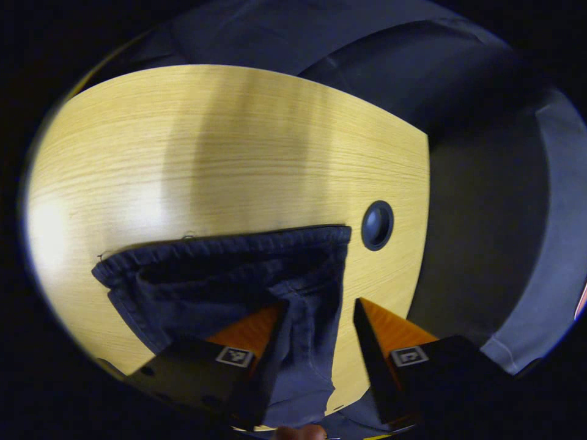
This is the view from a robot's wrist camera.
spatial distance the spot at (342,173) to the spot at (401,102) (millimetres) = 192
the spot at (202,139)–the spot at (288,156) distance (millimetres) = 75
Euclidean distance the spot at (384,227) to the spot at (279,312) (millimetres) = 179
